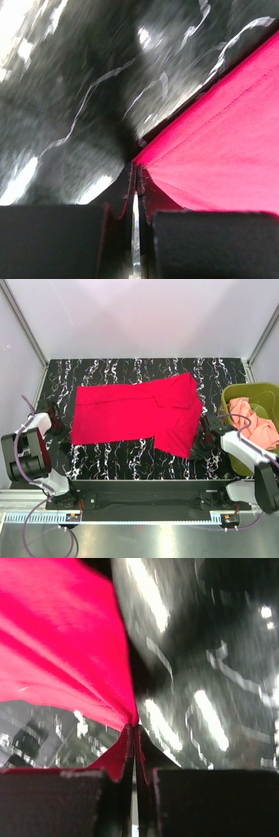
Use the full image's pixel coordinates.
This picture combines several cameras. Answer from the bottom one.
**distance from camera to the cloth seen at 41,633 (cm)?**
That's 13cm.

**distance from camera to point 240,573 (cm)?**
That's 9cm.

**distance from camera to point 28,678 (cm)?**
That's 16cm.

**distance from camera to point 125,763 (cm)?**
That's 9cm.

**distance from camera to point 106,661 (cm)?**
That's 13cm.

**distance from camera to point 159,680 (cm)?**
That's 14cm.

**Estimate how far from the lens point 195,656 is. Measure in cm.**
I'd estimate 12cm.

